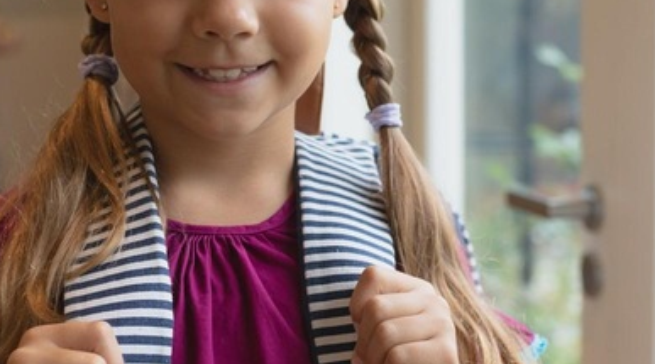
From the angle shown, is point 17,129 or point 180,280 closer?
point 180,280

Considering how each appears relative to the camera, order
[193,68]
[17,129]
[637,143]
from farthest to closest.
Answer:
[17,129], [637,143], [193,68]

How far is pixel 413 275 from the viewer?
889 millimetres

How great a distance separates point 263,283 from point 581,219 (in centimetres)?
53

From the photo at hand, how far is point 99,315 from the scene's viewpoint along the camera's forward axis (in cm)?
80

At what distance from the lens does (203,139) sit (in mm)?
876

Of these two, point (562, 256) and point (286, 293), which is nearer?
point (286, 293)

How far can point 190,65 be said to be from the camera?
80 centimetres

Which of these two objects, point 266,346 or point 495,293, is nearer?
point 266,346

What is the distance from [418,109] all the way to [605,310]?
1.64 feet

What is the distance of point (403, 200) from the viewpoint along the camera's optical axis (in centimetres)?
90

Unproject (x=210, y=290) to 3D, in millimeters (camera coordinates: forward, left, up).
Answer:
(850, 82, -76)

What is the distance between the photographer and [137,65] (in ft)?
2.66

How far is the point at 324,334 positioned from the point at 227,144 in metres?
0.16

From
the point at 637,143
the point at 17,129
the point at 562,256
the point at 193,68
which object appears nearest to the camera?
the point at 193,68

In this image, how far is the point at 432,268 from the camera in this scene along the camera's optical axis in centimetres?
89

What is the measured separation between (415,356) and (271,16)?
0.24m

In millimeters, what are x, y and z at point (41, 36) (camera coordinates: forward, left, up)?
(3019, 720, 368)

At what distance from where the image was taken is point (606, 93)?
124 cm

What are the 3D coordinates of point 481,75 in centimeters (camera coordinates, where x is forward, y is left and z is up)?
(165, -21, 15)

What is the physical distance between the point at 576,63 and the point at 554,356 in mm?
403

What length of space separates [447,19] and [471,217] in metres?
0.29

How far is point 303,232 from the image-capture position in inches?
33.9
